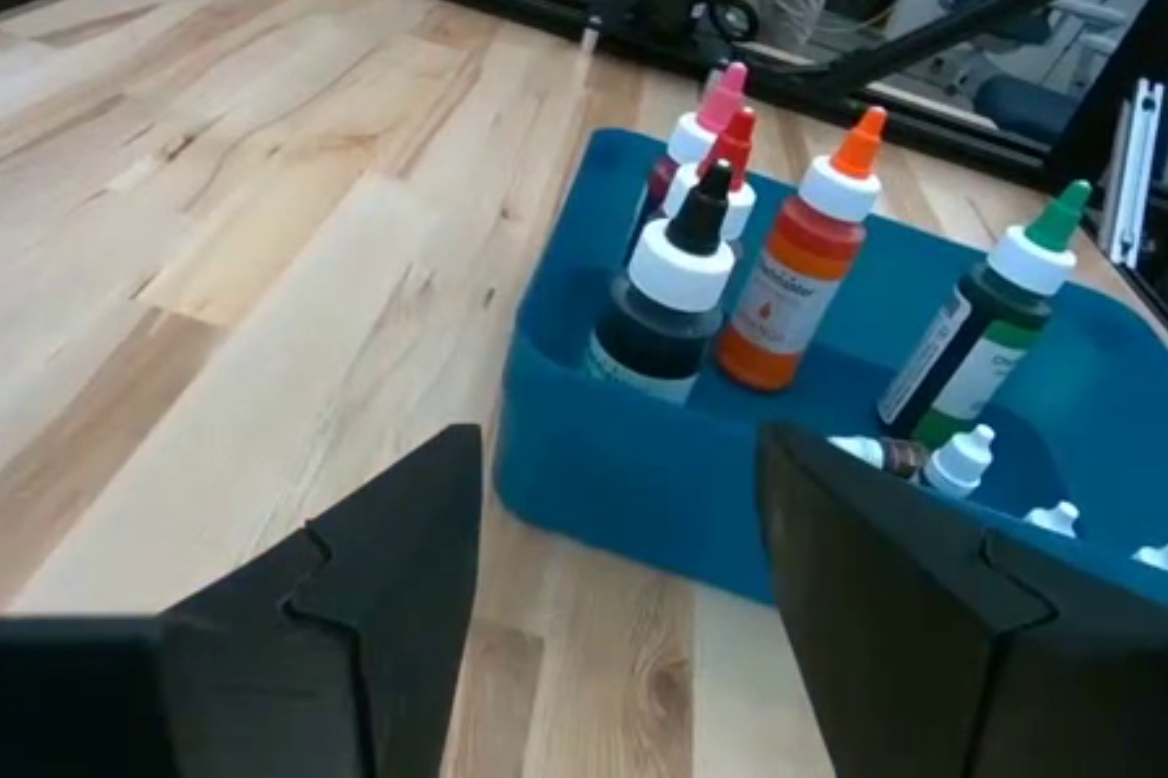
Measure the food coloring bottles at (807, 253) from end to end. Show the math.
Real size ~ 12.2 cm
Edge pixels: (739, 385), (881, 112)
Size in pixels = sqrt((881 - 739)**2 + (385 - 112)**2) = 308 px
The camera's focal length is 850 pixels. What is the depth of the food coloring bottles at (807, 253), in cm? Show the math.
Depth = focal length * real size / size in pixels = 850 * 12.2 / 308 = 33.7 cm
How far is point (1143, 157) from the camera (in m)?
0.644
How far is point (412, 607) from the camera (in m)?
0.074
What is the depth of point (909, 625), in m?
0.068
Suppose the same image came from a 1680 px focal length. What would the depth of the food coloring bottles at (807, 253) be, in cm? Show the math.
Depth = focal length * real size / size in pixels = 1680 * 12.2 / 308 = 66.5 cm
